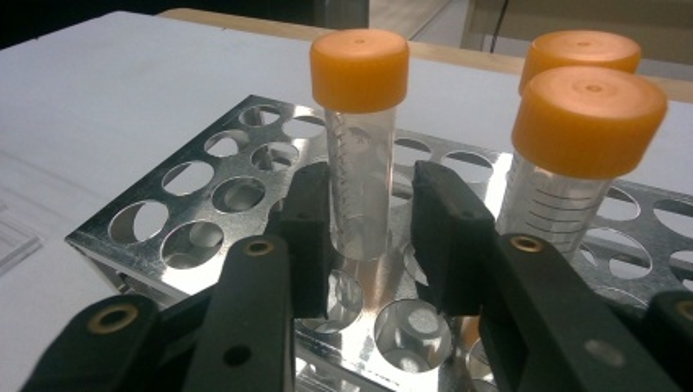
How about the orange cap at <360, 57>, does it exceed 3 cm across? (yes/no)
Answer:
no
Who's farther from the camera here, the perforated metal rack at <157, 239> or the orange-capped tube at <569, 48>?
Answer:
the perforated metal rack
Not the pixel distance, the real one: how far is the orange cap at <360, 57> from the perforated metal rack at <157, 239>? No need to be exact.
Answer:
9 cm
